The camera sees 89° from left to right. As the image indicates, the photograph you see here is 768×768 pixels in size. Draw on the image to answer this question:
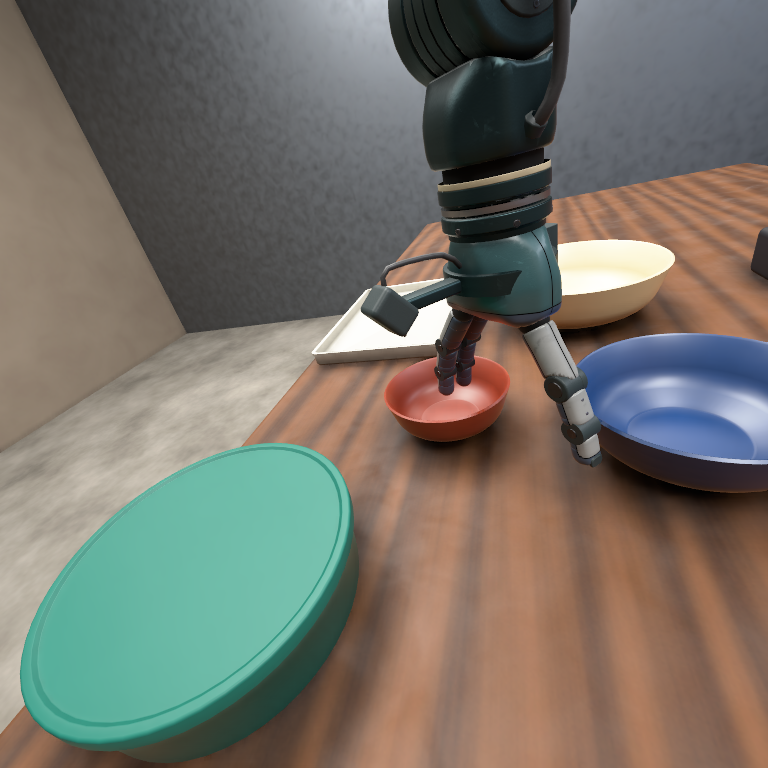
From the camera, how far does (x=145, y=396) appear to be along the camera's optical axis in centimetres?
280.5

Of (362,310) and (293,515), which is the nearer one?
(362,310)

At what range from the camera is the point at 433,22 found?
16.3cm

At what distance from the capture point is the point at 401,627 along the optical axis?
213mm

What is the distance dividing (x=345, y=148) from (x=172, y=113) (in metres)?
1.36

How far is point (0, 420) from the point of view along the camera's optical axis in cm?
253.9

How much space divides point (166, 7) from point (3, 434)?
3.00 metres

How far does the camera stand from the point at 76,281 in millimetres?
3022

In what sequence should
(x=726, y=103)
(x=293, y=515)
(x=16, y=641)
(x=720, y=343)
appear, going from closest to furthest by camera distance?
(x=293, y=515)
(x=720, y=343)
(x=16, y=641)
(x=726, y=103)

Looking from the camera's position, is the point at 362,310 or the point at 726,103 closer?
the point at 362,310

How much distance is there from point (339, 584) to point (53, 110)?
4283 millimetres

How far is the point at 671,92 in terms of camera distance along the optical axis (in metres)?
2.13

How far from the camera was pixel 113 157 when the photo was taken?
10.410ft

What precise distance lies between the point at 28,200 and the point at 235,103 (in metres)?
1.63

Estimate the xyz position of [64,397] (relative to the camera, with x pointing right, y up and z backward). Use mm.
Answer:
(-2403, -102, -2901)

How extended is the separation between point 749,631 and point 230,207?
363.5cm

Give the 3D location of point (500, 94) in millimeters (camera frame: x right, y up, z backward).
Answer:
(50, 123, -164)

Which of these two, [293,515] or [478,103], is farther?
[293,515]

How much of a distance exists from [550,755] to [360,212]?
3.11 meters

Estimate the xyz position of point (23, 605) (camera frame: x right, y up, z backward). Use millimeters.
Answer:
(-1299, -798, -1390)

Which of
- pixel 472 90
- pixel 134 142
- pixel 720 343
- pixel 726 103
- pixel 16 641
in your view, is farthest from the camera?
pixel 134 142

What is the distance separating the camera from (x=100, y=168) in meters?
3.24

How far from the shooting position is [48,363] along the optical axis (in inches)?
110.79
